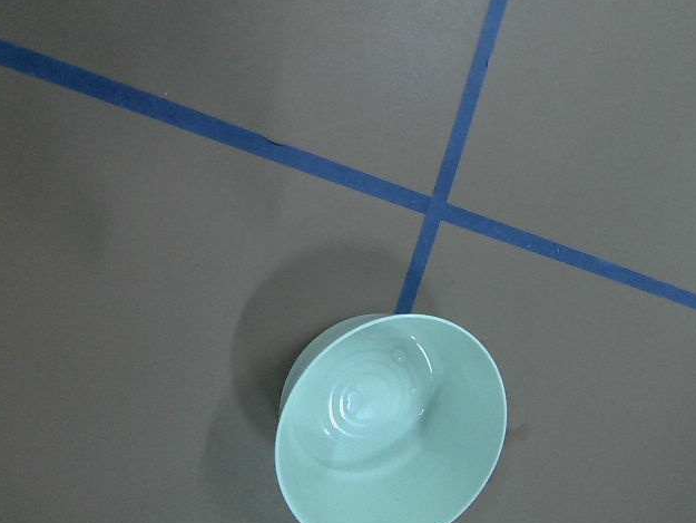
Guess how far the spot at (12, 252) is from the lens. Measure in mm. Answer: Roughly 222 millimeters.
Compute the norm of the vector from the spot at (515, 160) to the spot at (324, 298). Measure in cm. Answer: Roughly 13.4 centimeters.
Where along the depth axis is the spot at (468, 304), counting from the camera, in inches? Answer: Roughly 11.7 inches.
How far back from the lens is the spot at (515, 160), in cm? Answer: Roughly 29.4 centimeters.
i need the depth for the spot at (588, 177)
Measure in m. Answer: Roughly 0.311 meters.
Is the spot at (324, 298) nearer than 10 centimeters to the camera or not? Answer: Nope.
